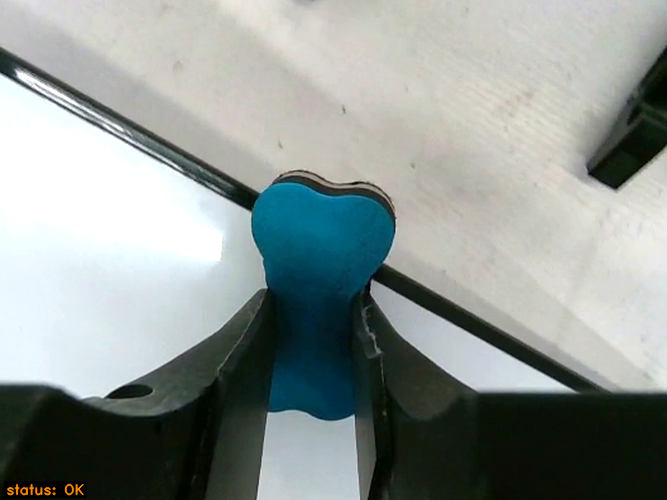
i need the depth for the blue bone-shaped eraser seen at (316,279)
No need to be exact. ~134 mm
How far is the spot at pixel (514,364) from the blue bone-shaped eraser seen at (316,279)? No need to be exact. ~134 mm
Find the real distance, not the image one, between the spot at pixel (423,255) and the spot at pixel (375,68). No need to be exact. ~86 mm
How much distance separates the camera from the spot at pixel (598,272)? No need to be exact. ~208 mm
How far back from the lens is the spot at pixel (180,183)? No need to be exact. ~256 mm
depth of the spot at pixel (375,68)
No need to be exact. ~217 mm
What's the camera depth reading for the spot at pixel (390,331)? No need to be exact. ~110 mm
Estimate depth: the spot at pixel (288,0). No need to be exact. ~222 mm
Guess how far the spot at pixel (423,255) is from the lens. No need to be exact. ~227 mm
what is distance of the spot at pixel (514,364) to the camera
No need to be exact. ~225 mm
